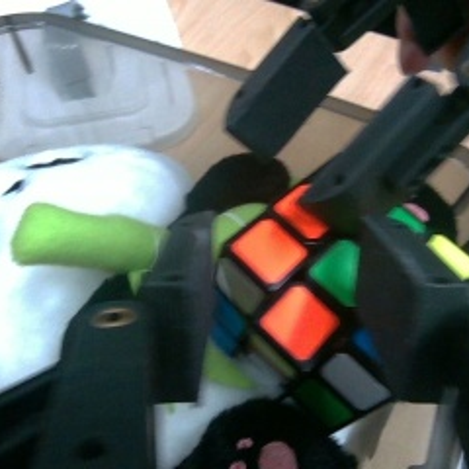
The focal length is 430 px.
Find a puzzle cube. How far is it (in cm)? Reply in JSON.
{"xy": [303, 313], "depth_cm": 11.3}
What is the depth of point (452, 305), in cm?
7.0
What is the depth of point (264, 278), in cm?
11.6
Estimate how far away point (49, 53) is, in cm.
20.2
